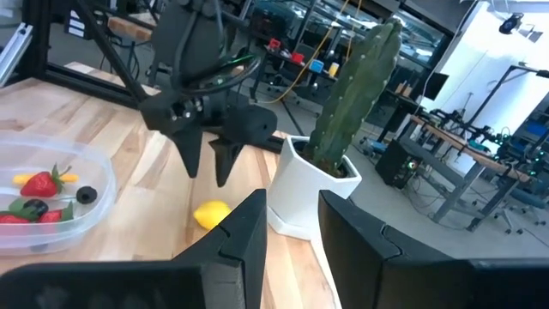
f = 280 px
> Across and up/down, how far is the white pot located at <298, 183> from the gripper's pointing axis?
Right: 0.028 metres; down: 0.143 metres.
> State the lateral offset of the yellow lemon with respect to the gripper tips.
Left: 0.096 metres.
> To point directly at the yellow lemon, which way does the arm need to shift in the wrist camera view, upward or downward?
Down.
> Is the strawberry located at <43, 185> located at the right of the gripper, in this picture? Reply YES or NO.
NO.
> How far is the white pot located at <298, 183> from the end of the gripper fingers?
0.335 metres.
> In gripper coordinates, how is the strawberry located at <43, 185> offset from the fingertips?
Left: 0.280 metres; down: 0.094 metres; forward: 0.193 metres.
